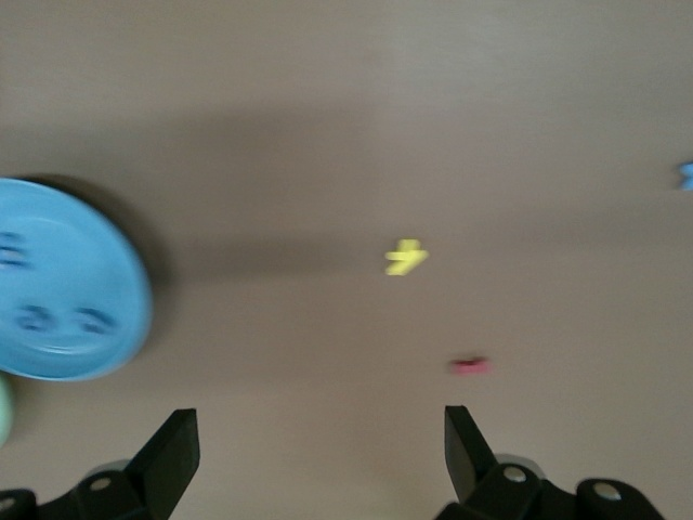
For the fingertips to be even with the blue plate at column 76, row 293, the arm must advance 23.7 cm.
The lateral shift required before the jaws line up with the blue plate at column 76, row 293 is 24.7 cm left.
